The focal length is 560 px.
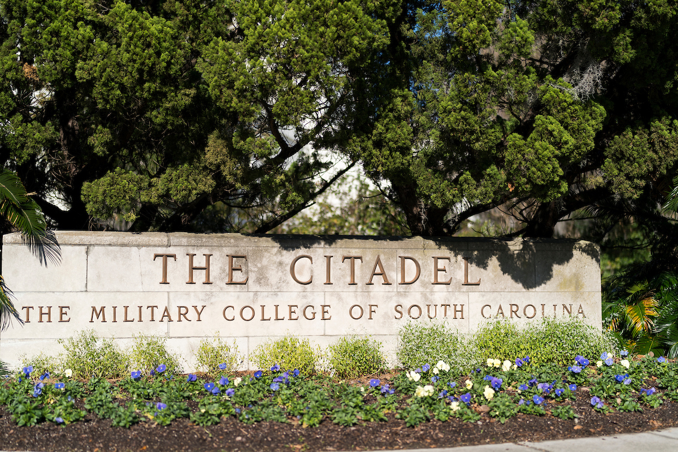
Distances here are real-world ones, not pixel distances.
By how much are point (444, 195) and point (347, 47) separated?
201 cm

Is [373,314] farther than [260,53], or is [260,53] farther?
[373,314]

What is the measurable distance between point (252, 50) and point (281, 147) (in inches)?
53.6

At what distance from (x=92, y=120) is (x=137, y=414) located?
3.92 metres

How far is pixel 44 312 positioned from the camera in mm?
6504

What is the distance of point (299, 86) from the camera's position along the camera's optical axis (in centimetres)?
609

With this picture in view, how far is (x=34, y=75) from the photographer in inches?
257

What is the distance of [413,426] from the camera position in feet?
15.2

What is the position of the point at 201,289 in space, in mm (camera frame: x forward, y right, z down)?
(6859, -1688, 783)

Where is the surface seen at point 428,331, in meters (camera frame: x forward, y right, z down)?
(6.88, 1.11, 1.31)

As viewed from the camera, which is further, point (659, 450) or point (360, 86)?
point (360, 86)

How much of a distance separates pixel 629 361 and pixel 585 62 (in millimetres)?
3636

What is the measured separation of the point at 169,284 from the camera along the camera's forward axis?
6.79 m

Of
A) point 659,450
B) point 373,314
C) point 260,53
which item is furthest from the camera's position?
point 373,314

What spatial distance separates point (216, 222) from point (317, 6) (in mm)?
5110

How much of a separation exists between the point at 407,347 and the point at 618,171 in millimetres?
3272

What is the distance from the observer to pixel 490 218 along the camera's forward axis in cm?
1355

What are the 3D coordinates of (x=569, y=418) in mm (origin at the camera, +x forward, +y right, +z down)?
(4898, 2026, 1698)

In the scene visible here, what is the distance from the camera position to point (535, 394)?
17.3 ft

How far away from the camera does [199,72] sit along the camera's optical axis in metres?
6.73

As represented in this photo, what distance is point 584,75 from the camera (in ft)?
20.7

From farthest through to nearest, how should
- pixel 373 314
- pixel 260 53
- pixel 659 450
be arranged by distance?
pixel 373 314 > pixel 260 53 > pixel 659 450

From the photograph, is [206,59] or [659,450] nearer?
[659,450]
